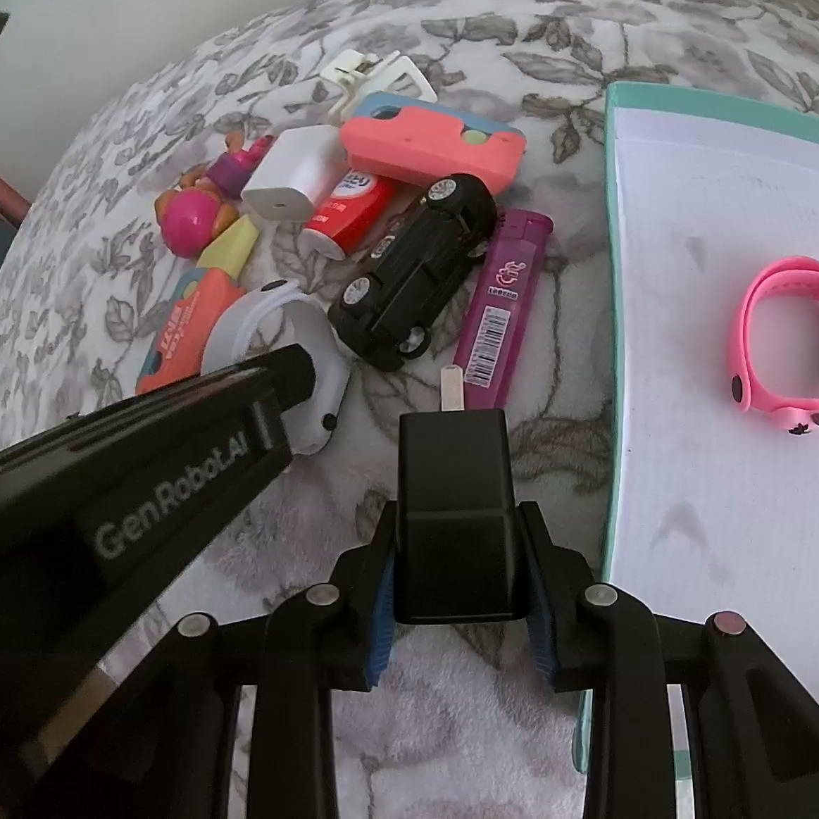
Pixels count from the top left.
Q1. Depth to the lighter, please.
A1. About 5.4 in.

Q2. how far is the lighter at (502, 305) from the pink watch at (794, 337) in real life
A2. Close to 4.2 in.

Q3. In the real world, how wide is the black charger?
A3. It measures about 1.0 in.

